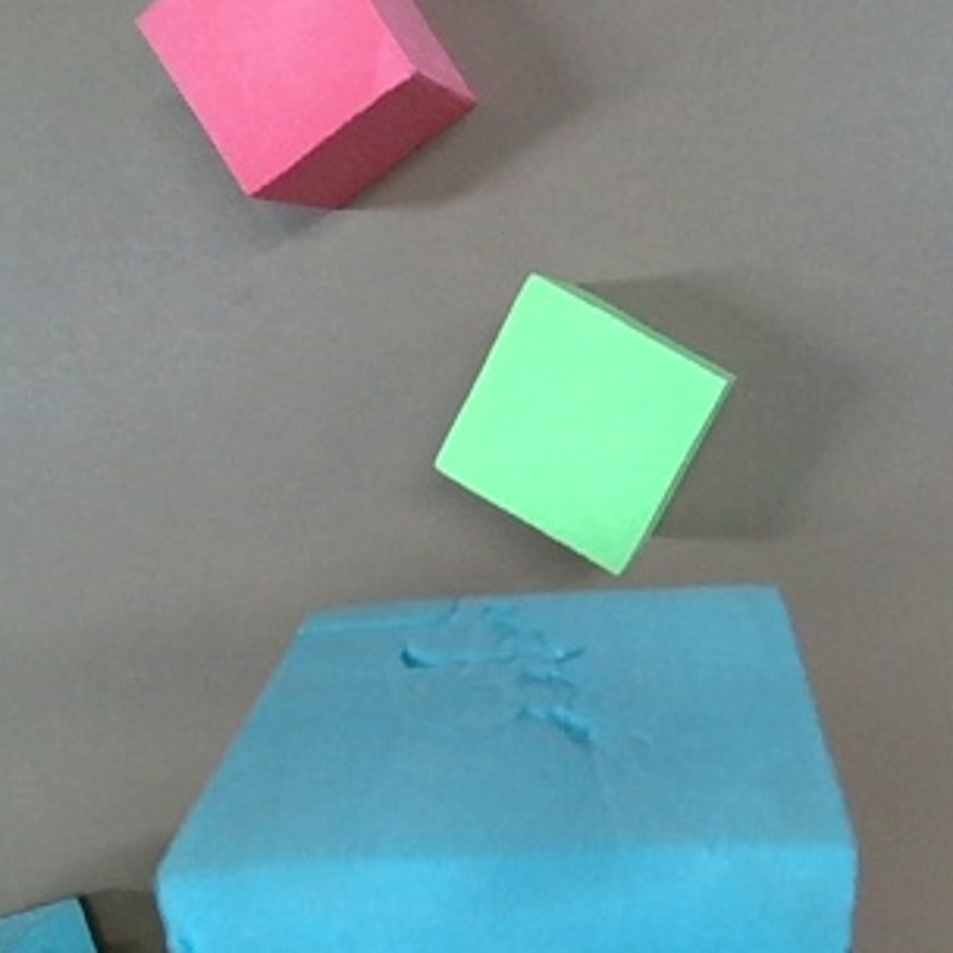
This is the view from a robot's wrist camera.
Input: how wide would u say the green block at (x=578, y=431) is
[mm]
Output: 60 millimeters
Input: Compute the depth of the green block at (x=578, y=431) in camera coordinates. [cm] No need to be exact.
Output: 33 centimeters
